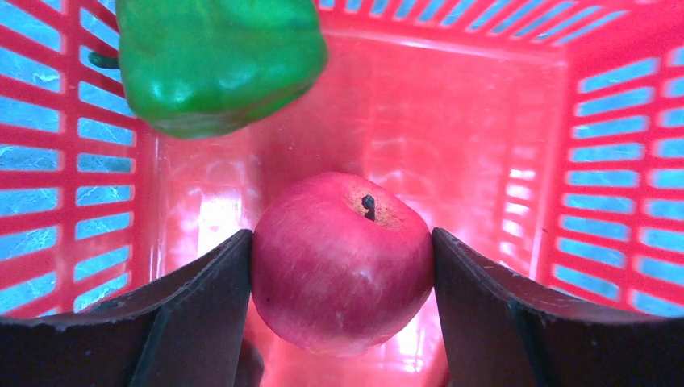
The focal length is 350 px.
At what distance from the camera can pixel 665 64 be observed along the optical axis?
0.17 meters

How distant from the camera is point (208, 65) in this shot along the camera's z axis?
0.14m

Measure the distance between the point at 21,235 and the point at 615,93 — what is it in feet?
0.92

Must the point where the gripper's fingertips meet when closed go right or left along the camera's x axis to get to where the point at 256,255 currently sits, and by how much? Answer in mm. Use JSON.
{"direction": "left", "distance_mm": 30}

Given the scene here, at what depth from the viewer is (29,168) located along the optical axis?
0.12 meters

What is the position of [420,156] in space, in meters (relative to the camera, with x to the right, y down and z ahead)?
(0.045, -0.023, 0.216)

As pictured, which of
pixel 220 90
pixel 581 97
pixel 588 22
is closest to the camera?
pixel 220 90

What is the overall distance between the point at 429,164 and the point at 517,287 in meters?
0.14

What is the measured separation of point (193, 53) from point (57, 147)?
0.205 feet

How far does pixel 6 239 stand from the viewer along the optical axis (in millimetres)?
114

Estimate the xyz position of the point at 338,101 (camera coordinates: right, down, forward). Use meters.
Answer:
(-0.005, -0.055, 0.207)

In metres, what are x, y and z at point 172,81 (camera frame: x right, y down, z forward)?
(-0.066, -0.043, 0.131)

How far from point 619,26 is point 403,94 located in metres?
0.11

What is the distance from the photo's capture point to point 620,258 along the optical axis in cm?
18.4

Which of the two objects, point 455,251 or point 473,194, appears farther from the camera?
point 473,194

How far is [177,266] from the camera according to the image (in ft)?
0.67

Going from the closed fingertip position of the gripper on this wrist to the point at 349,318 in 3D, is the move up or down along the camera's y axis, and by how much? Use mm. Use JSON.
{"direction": "down", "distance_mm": 21}

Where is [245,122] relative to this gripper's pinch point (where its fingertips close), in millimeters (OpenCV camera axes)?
(-49, -55, 26)

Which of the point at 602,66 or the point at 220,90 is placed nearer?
the point at 220,90

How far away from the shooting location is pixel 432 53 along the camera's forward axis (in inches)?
8.32

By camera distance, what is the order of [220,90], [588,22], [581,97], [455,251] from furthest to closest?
[581,97]
[588,22]
[220,90]
[455,251]

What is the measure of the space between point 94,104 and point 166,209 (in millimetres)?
69

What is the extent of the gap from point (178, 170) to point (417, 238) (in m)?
0.14

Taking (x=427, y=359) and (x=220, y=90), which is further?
(x=427, y=359)

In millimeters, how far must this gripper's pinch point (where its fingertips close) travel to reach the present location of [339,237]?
33

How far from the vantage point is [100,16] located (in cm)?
14.7

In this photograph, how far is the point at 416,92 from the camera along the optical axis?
0.696 feet
